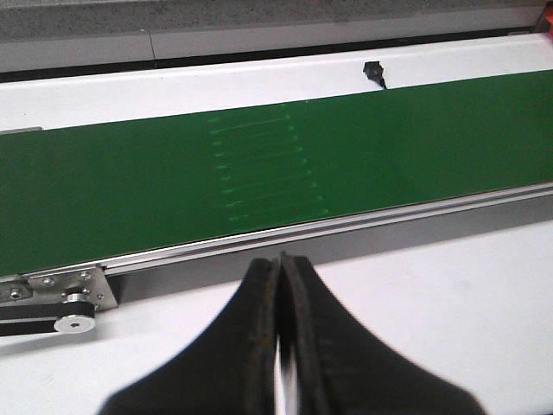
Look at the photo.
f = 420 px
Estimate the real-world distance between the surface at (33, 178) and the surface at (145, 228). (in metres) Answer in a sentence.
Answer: A straight line from the surface at (33, 178) to the surface at (145, 228) would be 0.112m long.
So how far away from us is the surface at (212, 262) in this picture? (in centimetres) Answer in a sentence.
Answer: In camera coordinates, the surface at (212, 262) has a depth of 39.0cm.
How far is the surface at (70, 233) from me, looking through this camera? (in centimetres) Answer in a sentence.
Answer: The surface at (70, 233) appears at a camera distance of 32.2cm.
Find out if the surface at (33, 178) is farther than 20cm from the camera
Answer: Yes
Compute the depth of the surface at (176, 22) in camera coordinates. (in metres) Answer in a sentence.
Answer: Along the camera's viewing axis, the surface at (176, 22) is 0.525m out.
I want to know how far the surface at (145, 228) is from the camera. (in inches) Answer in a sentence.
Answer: From where the picture was taken, the surface at (145, 228) is about 12.9in away.
